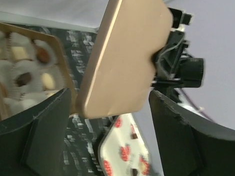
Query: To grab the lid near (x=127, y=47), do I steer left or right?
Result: Right
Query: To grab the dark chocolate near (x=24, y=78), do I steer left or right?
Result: Left
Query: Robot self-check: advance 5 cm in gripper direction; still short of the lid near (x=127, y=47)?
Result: Yes
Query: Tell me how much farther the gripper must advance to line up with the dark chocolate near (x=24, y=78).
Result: 0.139 m
